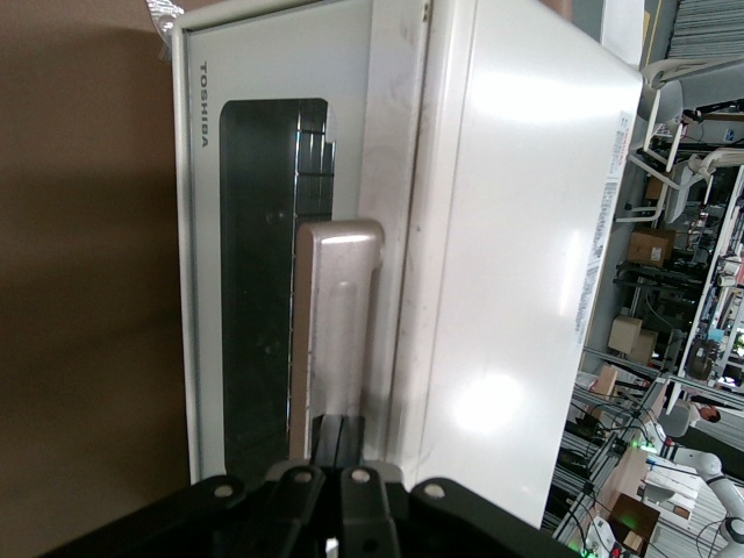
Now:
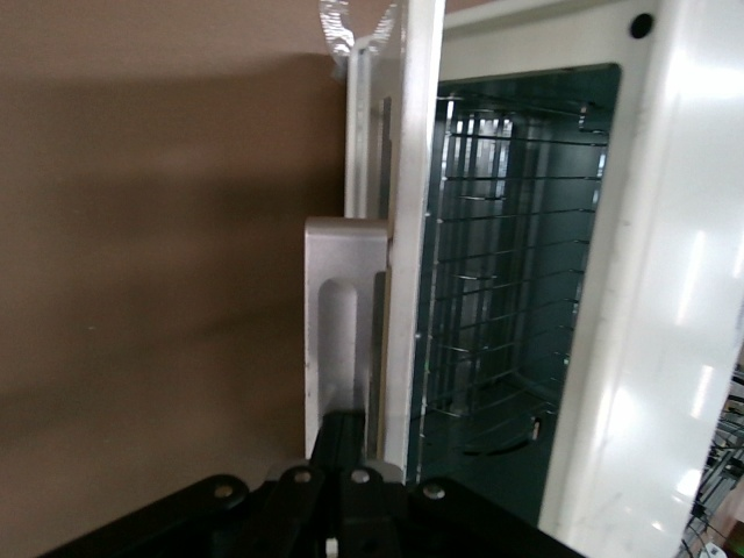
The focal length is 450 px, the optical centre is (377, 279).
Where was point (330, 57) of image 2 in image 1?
[158, 36]
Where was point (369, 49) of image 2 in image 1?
[195, 27]
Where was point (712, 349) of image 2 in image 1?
[547, 353]
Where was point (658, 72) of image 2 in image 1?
[436, 66]
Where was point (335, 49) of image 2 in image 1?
[164, 27]
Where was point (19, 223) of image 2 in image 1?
out of view
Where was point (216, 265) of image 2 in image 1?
[11, 272]
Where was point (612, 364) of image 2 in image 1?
[415, 380]
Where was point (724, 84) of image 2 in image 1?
[522, 87]
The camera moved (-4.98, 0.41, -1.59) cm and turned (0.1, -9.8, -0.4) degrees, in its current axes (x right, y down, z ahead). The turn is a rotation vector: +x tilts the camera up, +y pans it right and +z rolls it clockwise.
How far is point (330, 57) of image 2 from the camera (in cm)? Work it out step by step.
Match in image 1: (158, 36)
Lens distortion: small
Without the rotation = (158, 36) rotated by (-0.1, 9.8, 0.4) degrees = (248, 51)
Parallax in x = 248 − 330 = -82 px
Pixels from centre = 248 − 377 = -129 px
Depth = (focal length × move right − pixels from centre × move ahead) / parallax = (450 × (-4.98) − (-129) × (-1.59)) / (-82) = (-2241 − 205.11) / (-82) = -2446.11 / (-82) = 29.8 cm
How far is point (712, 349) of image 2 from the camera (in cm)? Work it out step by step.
Match in image 1: (547, 353)
Lens distortion: small
Without the rotation = (547, 353) rotated by (-0.1, 9.8, 0.4) degrees = (641, 362)
Parallax in x = 641 − 712 = -71 px
Pixels from centre = 641 − 377 = 264 px
Depth = (focal length × move right − pixels from centre × move ahead) / parallax = (450 × (-4.98) − 264 × (-1.59)) / (-71) = (-2241 − (-419.76)) / (-71) = -1821.24 / (-71) = 25.7 cm
